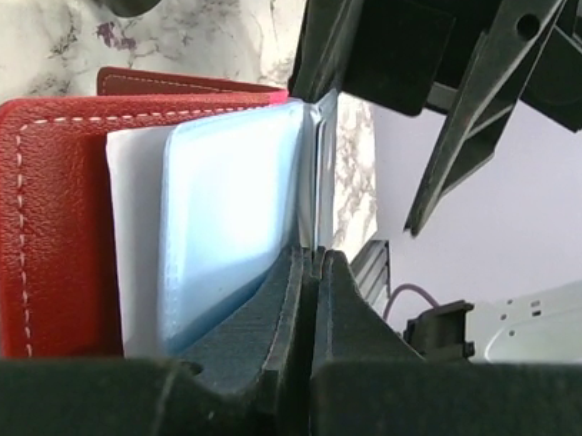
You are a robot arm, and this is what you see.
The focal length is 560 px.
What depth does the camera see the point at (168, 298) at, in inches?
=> 4 inches
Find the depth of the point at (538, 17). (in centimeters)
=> 18 centimeters
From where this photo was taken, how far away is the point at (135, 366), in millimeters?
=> 36 millimeters
